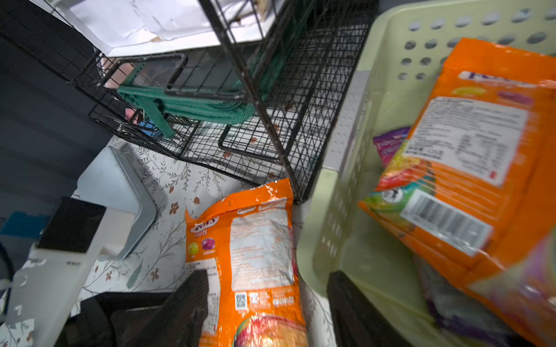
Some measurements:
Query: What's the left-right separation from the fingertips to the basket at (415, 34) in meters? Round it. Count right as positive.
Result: 0.12
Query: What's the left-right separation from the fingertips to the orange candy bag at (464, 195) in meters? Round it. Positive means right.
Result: 0.10
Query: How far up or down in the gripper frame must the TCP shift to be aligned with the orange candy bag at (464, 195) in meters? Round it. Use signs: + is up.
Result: 0.03
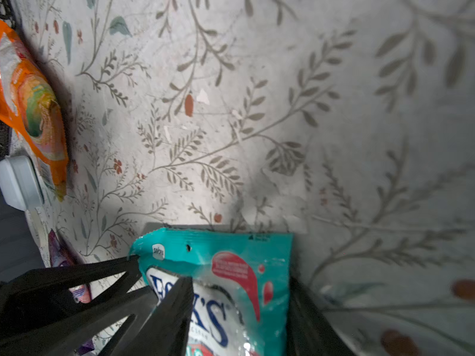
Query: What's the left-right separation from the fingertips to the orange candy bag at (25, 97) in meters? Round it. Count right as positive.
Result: -0.21
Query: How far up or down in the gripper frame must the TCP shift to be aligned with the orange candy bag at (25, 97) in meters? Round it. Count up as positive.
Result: 0.06
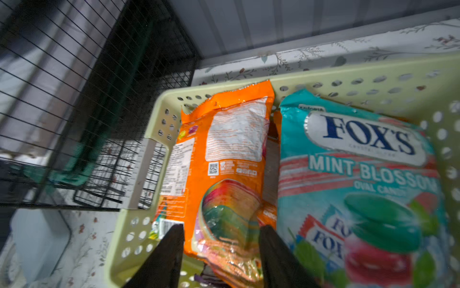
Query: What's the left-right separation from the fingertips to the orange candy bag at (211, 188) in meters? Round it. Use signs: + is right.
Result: -0.01
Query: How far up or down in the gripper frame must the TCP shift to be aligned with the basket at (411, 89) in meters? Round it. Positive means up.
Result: 0.06
